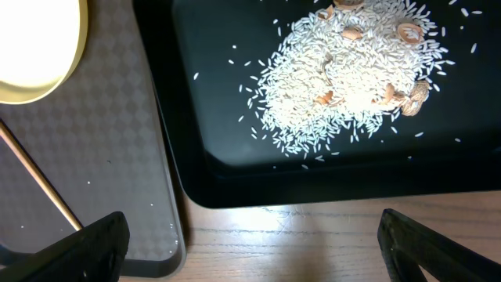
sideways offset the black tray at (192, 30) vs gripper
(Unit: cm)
Should be 5 centimetres to the left.

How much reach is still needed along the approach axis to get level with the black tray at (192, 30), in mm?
The black tray at (192, 30) is 158 millimetres ahead.

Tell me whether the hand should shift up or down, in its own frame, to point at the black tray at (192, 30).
The gripper should go up.

